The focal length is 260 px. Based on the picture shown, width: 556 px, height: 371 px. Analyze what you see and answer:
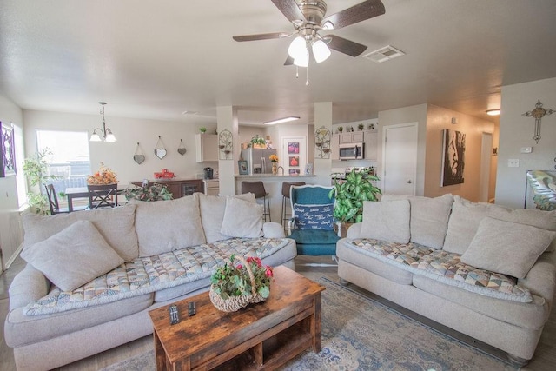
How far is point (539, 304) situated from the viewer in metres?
1.64

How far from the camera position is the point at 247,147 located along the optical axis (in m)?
7.04

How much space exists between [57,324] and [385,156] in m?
5.72

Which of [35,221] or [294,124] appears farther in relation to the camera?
[294,124]

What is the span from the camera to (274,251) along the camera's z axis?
2615 millimetres

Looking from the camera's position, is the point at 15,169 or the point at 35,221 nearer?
the point at 35,221

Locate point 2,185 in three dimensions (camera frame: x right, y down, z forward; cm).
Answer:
(-357, 0, 340)

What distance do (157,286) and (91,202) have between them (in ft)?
10.2

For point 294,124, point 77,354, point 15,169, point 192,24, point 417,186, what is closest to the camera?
point 77,354

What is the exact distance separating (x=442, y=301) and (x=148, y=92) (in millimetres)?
4444

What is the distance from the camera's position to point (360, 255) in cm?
259

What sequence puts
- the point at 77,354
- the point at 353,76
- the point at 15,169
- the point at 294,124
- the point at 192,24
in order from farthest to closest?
1. the point at 294,124
2. the point at 15,169
3. the point at 353,76
4. the point at 192,24
5. the point at 77,354

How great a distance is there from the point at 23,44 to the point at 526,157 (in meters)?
5.98

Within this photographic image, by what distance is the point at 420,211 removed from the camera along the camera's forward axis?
106 inches

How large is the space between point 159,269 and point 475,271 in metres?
2.44

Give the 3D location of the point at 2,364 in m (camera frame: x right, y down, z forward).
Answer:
(-1.85, 1.20, 1.76)

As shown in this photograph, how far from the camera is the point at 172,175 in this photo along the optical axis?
6777mm

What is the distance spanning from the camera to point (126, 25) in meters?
2.04

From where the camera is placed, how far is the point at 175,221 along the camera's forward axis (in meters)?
2.67

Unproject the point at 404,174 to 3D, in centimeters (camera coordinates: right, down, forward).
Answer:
(260, -23, 541)

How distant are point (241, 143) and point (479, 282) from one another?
675 cm

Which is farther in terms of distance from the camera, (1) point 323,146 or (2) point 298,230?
(1) point 323,146

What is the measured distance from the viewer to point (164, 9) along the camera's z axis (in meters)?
1.85
